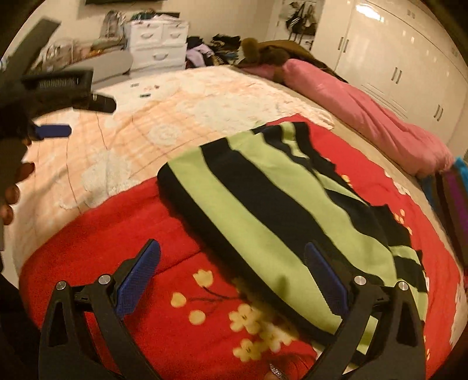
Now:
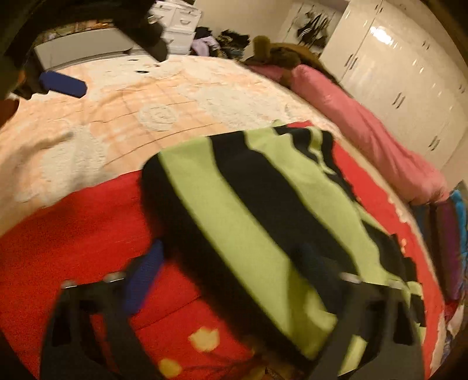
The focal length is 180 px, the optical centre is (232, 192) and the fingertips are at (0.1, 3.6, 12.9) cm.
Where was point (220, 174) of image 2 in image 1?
[211, 171]
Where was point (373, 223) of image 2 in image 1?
[351, 196]
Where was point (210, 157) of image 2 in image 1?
[203, 161]
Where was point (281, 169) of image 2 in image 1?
[253, 161]
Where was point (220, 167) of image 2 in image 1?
[209, 166]
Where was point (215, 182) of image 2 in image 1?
[209, 178]
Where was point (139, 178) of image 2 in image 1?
[156, 180]
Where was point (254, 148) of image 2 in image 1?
[234, 148]
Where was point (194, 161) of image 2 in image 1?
[191, 164]
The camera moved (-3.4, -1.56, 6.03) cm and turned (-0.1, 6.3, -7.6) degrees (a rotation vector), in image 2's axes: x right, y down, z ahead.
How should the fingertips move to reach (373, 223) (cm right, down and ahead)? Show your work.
Same point in image 1: (351, 196)
Lens distortion: too large to triangulate
Depth ≈ 15.0 cm
Right of the camera ≈ 15.5 cm
Down from the camera ≈ 3.4 cm
Offset = (right, down, depth) - fingertips = (15.5, 3.4, 15.0) - (0.1, 3.6, 12.9) = (15.4, -0.2, 2.1) cm
Between the fingers? no
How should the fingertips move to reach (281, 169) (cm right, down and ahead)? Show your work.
Same point in image 1: (253, 161)
Lens distortion: small
Corrected for the turn = (253, 161) rotated by (0.1, -6.3, 7.6) degrees = (237, 163)
Disparity in x = 237 - 281 = -44 px
Pixels from centre = 237 - 232 = 5 px
Depth = (focal length * move right - pixels from centre * move ahead) / disparity = (180 * (-3.4) - 5 * 6.03) / (-44) = (-612 - 30.15) / (-44) = -642.15 / (-44) = 14.6 cm
Right of the camera ≈ 4.1 cm
Down from the camera ≈ -2.0 cm
Offset = (right, down, depth) - fingertips = (4.1, -2.0, 14.6) - (0.1, 3.6, 12.9) = (4.0, -5.6, 1.7) cm
Between the fingers? no
